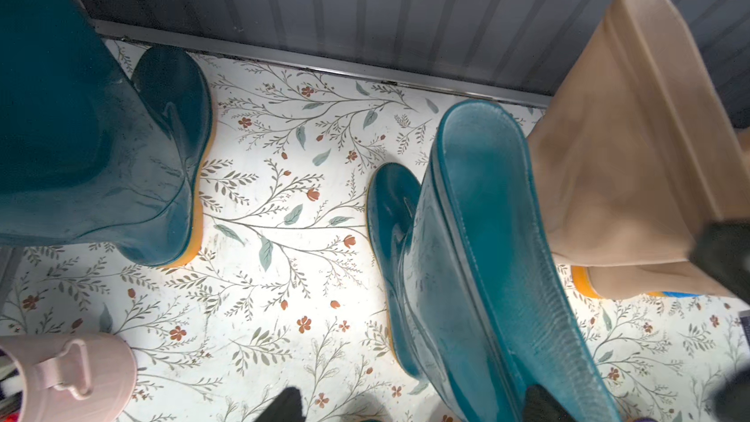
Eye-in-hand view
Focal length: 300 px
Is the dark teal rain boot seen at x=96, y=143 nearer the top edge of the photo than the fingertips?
yes

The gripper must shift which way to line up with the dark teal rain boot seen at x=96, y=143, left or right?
left

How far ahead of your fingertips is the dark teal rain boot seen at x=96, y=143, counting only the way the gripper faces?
5.2 in

